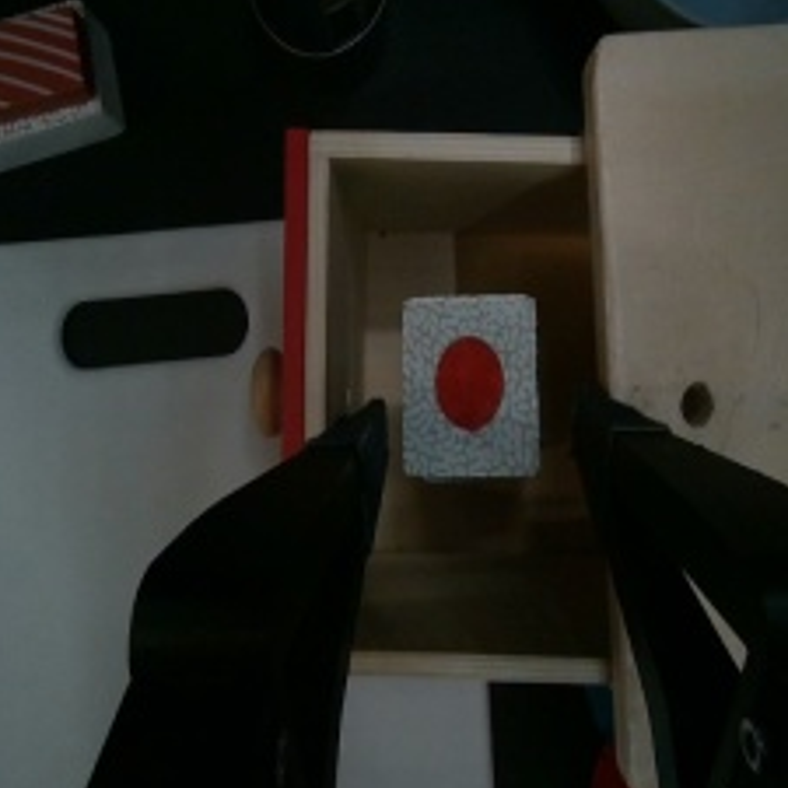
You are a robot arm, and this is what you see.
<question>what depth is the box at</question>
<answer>15 cm</answer>
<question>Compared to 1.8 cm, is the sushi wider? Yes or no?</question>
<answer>yes</answer>
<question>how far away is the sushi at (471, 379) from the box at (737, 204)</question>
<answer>8 cm</answer>
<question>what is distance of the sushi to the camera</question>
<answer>16 cm</answer>
